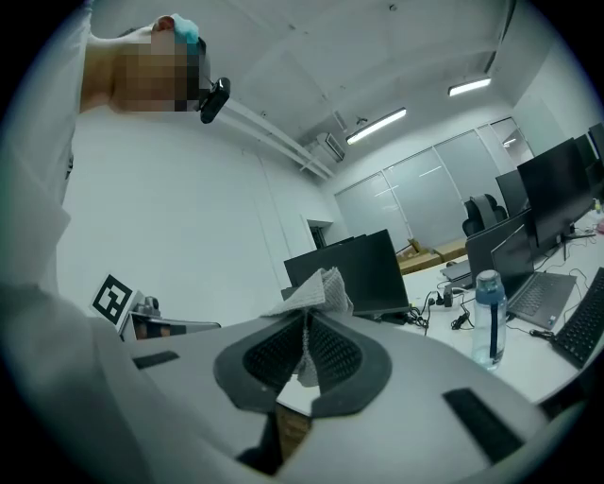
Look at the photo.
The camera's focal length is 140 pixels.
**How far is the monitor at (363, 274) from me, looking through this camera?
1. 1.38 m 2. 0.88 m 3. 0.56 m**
3.

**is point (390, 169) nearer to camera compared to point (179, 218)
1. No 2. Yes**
1.

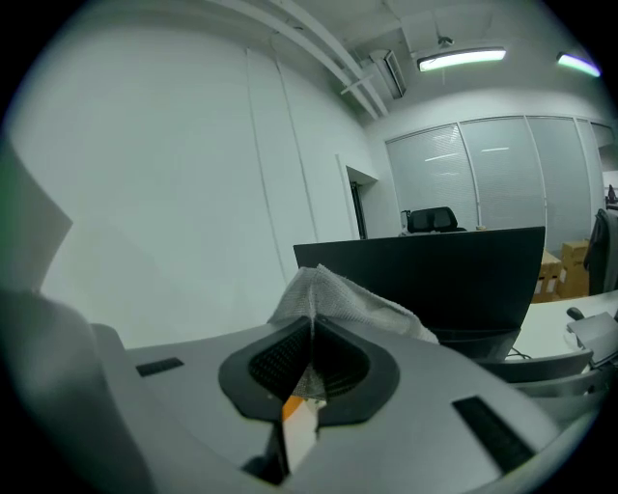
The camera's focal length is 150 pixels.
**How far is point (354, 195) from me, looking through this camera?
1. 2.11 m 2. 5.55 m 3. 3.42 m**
1.

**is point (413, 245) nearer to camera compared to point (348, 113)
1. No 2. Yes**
2.

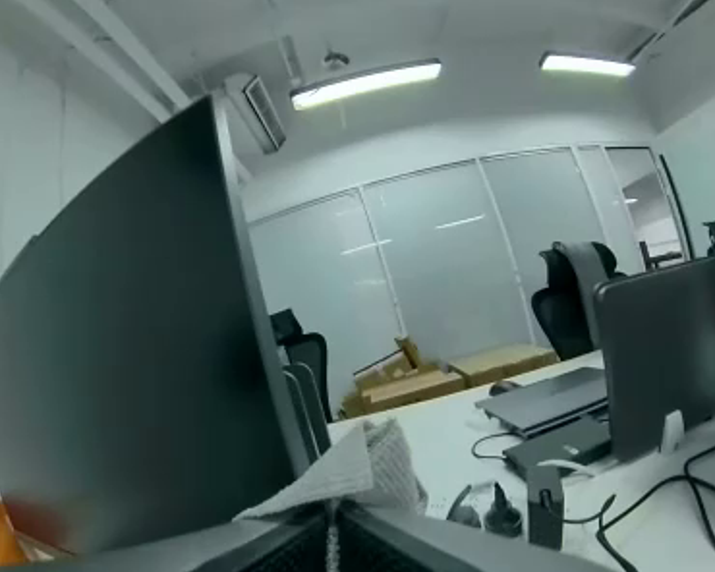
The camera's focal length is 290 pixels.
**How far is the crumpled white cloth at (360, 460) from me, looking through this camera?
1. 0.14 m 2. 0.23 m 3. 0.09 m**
3.

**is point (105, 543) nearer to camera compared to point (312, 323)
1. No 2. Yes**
2.

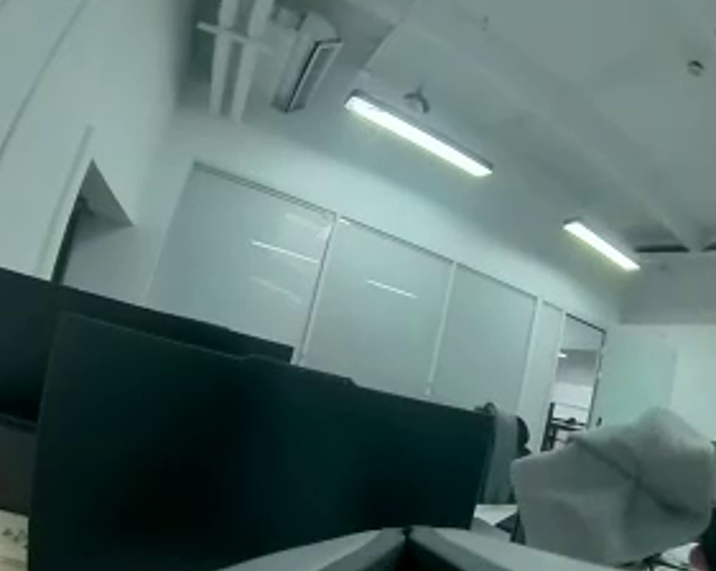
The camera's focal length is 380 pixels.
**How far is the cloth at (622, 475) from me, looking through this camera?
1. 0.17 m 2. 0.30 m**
1.

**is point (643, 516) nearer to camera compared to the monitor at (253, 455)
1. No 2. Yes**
2.

